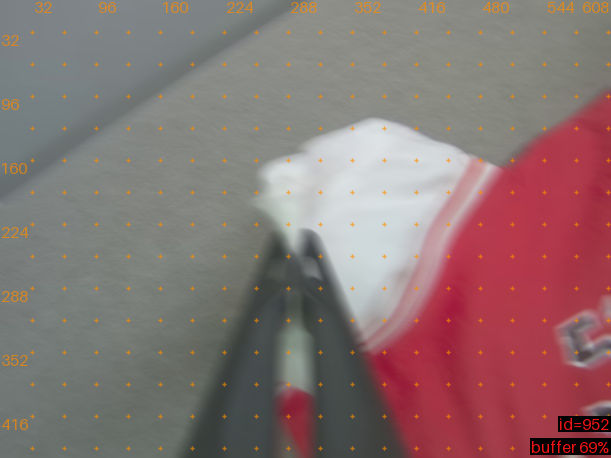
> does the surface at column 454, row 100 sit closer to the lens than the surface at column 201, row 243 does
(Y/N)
N
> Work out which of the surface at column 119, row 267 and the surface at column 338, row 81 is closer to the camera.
surface at column 119, row 267
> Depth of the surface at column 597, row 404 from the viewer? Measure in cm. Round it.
16
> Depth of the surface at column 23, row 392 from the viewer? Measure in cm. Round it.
15
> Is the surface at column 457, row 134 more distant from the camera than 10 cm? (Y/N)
Y
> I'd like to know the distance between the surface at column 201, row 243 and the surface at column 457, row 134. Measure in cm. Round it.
17
